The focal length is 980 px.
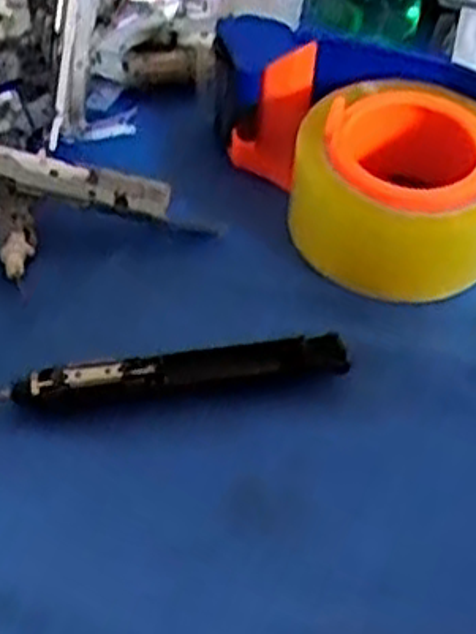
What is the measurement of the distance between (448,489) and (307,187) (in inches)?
6.05

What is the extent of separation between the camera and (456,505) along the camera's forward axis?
38.4 cm

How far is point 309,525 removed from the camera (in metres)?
0.369

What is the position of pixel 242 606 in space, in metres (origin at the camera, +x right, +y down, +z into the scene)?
(0.002, 0.105, 0.344)

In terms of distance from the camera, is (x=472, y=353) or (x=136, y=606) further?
(x=472, y=353)

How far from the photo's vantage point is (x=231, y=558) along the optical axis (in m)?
0.356

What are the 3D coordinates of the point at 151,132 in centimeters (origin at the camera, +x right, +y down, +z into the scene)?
(-4.5, -9.4, 52.8)

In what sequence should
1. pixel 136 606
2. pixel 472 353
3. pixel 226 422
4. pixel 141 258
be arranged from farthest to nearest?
pixel 141 258 > pixel 472 353 > pixel 226 422 > pixel 136 606

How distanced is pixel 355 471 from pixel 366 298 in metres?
0.098

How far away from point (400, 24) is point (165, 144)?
16.0cm

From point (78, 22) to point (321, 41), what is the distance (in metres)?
0.123

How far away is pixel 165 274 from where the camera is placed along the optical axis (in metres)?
0.472

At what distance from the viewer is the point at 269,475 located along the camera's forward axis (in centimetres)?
37.9

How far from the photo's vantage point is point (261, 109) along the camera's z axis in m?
0.496

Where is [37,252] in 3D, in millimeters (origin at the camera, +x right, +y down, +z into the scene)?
(-93, -29, 466)

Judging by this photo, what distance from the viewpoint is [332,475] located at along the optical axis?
1.254 ft

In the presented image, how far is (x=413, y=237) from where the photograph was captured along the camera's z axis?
431 mm

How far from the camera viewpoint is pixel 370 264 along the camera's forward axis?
443 mm

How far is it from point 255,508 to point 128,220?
164 mm

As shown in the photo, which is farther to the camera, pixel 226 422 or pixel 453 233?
pixel 453 233

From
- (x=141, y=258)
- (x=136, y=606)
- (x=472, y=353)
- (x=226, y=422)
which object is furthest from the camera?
(x=141, y=258)

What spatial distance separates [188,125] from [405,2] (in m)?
0.153
